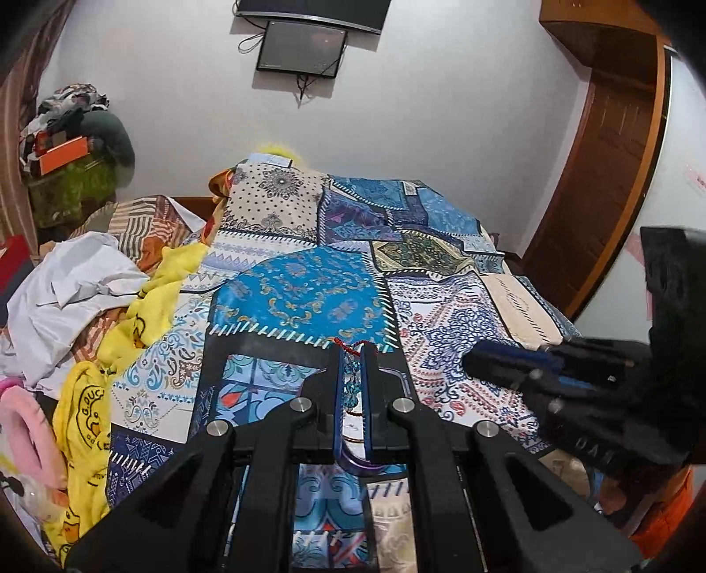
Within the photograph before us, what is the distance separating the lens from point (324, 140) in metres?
1.32

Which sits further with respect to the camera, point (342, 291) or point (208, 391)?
point (342, 291)

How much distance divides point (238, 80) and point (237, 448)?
152.3 centimetres

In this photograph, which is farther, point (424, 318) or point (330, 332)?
point (424, 318)

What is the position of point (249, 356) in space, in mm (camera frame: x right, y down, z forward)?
(-103, 71, 248)

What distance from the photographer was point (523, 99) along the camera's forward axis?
126.9 centimetres

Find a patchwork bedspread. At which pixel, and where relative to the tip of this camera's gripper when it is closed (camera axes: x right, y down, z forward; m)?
(308, 300), offset (-0.057, -0.014, 0.209)

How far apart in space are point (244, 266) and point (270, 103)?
1.11 metres

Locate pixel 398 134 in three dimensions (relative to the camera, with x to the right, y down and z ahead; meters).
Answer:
(0.256, -0.855, 1.369)

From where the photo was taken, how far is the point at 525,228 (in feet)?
6.62

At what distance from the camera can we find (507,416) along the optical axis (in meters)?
0.21

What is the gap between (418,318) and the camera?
1.206 ft

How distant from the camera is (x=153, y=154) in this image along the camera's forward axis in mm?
1082

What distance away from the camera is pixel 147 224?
698mm

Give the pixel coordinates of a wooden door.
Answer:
(610, 155)

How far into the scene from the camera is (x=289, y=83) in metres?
1.07

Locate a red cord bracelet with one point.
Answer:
(347,347)

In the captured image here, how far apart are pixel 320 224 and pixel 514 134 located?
5.629 ft

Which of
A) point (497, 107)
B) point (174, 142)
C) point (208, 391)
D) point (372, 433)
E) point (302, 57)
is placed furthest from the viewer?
point (497, 107)

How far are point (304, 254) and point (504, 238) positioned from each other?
7.051 ft
